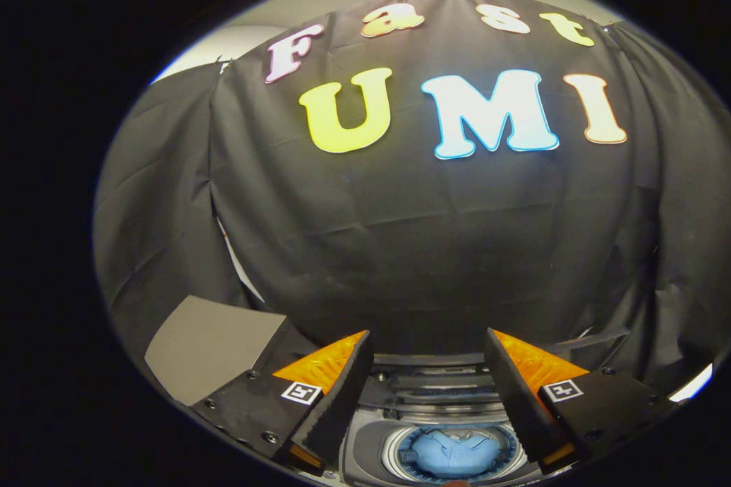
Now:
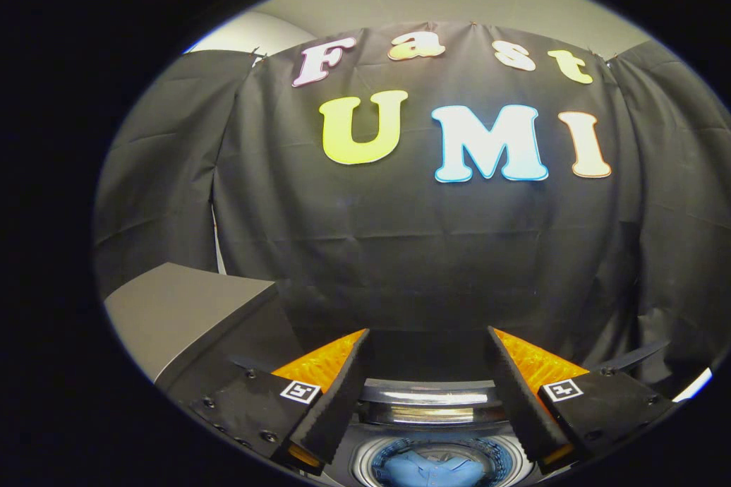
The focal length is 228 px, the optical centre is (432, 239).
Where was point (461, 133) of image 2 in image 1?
[457, 105]
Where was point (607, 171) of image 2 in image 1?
[622, 137]
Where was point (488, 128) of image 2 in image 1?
[487, 96]
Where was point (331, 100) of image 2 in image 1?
[310, 90]
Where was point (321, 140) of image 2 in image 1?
[308, 132]
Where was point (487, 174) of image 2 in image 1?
[491, 147]
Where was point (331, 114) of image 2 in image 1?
[313, 104]
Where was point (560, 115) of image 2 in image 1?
[566, 78]
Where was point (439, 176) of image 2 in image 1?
[439, 153]
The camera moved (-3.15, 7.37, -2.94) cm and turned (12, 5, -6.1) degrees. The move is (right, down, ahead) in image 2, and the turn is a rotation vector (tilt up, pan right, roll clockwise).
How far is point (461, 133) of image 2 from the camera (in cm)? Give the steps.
Match in image 1: (457, 105)
Lens distortion: too large to triangulate
Estimated depth ≈ 62.2 cm
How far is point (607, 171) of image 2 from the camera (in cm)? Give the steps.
Match in image 1: (622, 137)
Lens distortion: too large to triangulate
Estimated depth ≈ 58.9 cm
